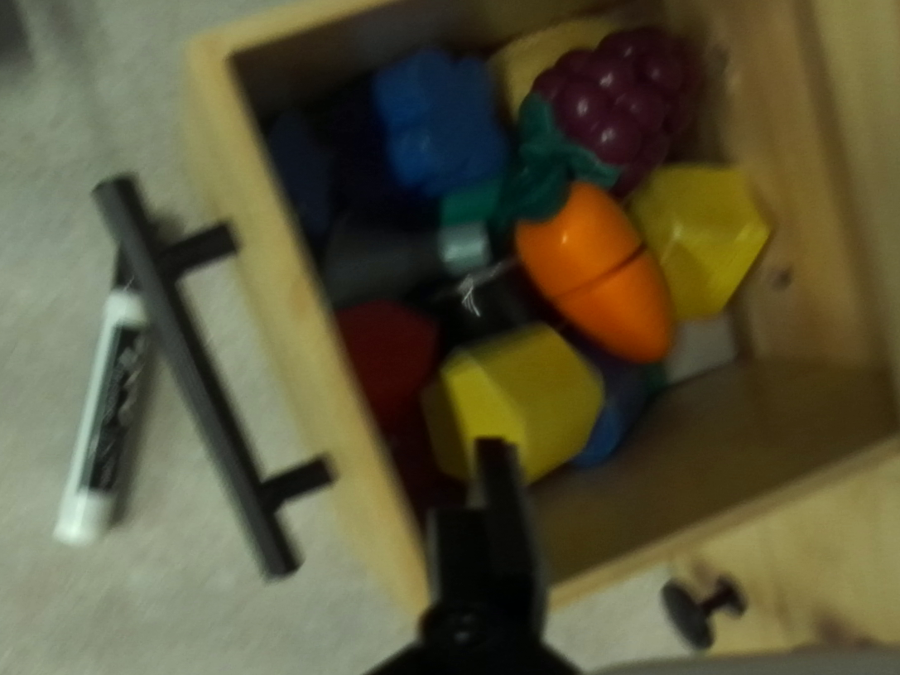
Relative to the camera, the orange toy sits at a depth of 28 cm.
The real width of the orange toy is roughly 3 cm.
The overall length of the orange toy works out to 6 cm.
